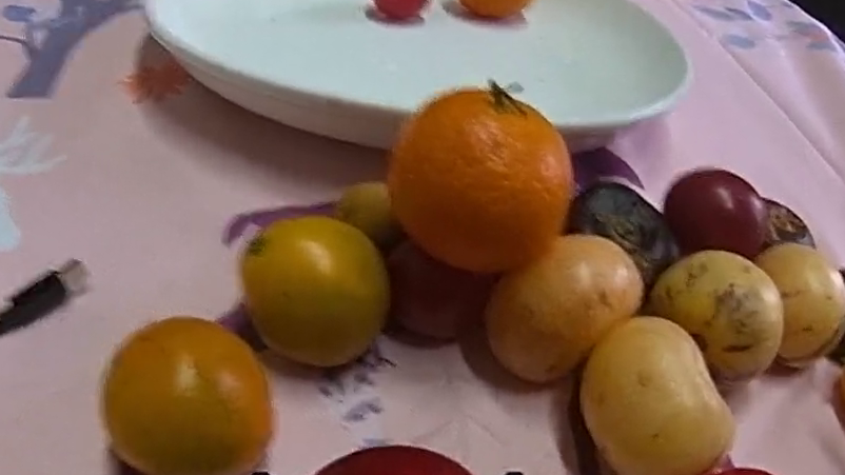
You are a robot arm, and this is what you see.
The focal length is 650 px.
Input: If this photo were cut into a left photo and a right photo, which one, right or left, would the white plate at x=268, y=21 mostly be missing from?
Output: right
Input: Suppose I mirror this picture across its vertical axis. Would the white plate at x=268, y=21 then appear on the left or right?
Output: right
